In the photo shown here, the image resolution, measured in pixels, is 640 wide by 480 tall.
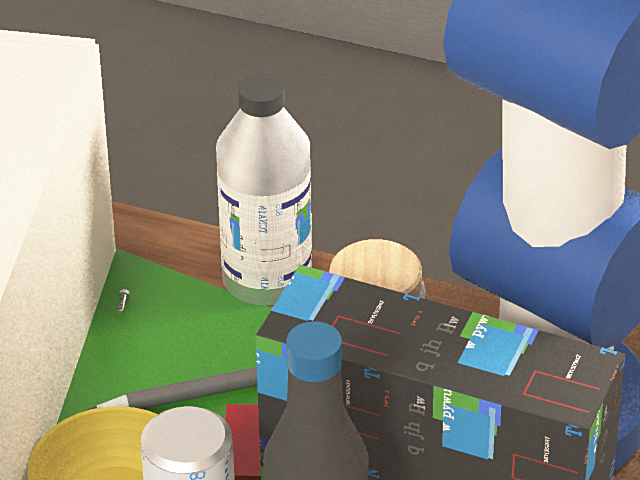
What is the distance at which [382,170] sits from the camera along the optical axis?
3.327 meters

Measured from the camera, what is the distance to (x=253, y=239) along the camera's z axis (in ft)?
5.647

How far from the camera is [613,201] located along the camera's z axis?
1517 millimetres

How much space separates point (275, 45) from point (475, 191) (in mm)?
1992

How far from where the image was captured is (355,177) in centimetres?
331.7

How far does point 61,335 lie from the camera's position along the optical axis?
1.666 m

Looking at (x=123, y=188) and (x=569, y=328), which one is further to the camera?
(x=123, y=188)

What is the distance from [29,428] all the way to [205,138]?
1.791m

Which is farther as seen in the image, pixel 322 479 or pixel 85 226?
pixel 85 226

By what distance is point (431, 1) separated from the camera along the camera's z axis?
3.427 metres

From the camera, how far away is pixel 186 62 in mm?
3500

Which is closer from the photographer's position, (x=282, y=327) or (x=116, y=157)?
(x=282, y=327)

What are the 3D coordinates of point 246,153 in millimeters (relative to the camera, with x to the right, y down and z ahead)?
(-48, -57, 1682)

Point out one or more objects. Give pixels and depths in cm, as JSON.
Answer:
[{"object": "bottle", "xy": [263, 194], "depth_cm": 169.4}]

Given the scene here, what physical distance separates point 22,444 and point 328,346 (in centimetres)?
27.8

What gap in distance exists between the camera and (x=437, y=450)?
151.1 cm

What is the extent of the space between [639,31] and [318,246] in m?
1.825

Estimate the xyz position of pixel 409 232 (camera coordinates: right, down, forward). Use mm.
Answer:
(113, -9, 3237)
